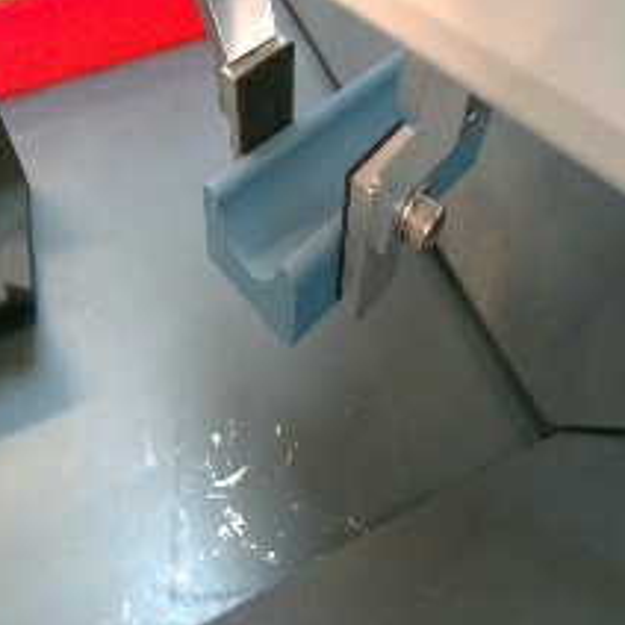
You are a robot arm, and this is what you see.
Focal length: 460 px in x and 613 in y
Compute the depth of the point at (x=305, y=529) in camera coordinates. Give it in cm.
18.1 centimetres.
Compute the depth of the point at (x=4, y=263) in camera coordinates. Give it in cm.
23.2 centimetres.
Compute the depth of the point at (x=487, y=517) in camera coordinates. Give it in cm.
16.0 centimetres.
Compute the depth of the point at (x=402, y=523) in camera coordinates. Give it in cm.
17.0 centimetres.
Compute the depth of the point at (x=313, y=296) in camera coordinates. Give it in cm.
13.1 centimetres.
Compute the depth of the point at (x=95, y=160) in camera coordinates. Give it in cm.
28.5 centimetres.
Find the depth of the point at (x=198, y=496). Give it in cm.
18.6 centimetres.
